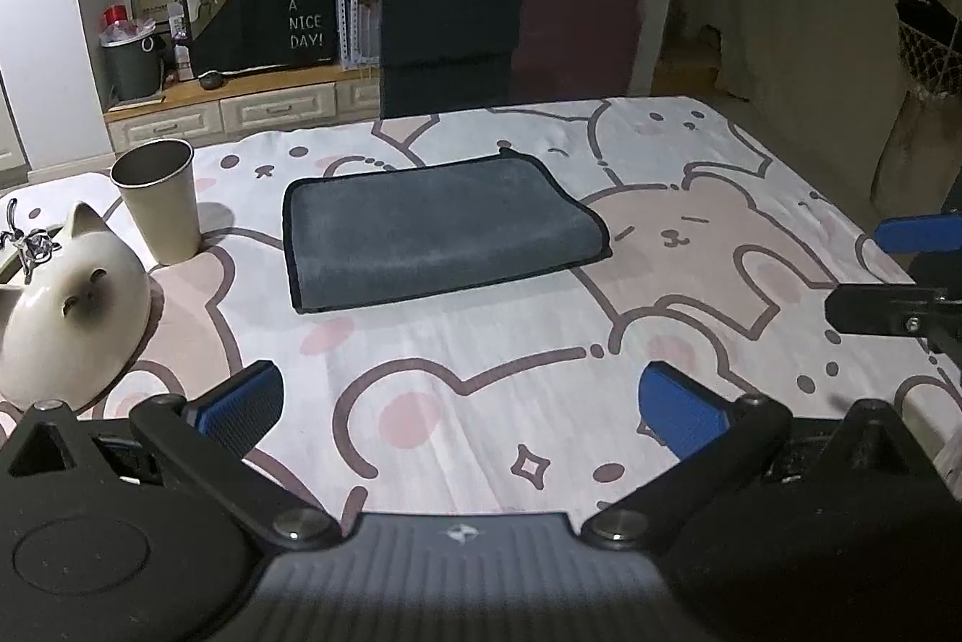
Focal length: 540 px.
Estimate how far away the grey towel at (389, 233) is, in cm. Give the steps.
True span ≈ 30.3 cm
Opposite edges: (284, 250), (585, 204)
Span in the image = sqrt((585 - 284)^2 + (250 - 204)^2) = 304 px
Depth = focal length * true span / span in the image = 540 * 30.3 / 304 = 53.8 cm
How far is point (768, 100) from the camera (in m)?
2.629
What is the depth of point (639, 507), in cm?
6.3
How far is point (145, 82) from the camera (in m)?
1.878
